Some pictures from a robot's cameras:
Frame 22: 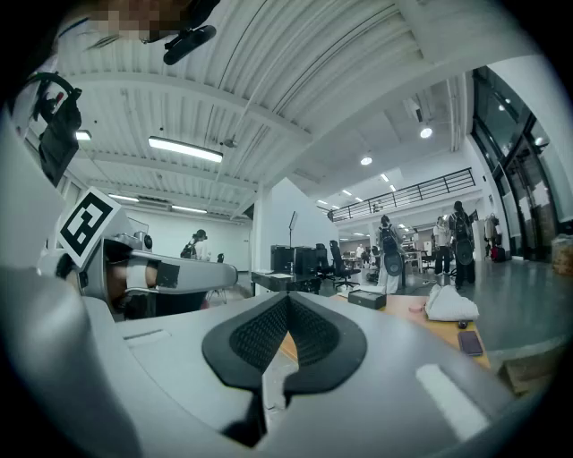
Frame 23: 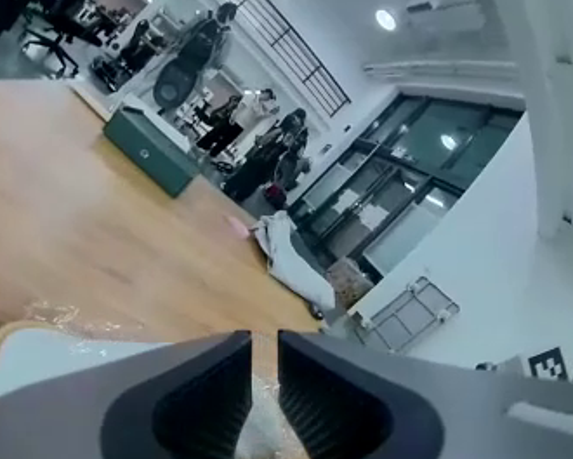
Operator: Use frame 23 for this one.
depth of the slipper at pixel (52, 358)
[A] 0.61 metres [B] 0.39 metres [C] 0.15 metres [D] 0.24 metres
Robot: [C]
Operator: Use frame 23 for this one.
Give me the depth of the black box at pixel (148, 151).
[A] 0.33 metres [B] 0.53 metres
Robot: [B]
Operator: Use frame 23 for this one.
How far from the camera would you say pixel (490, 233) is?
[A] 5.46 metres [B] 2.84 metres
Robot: [B]
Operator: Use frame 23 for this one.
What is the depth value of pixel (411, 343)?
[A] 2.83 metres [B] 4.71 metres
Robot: [A]
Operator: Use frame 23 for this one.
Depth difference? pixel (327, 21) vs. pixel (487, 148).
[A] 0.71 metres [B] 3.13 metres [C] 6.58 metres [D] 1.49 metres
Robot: [D]
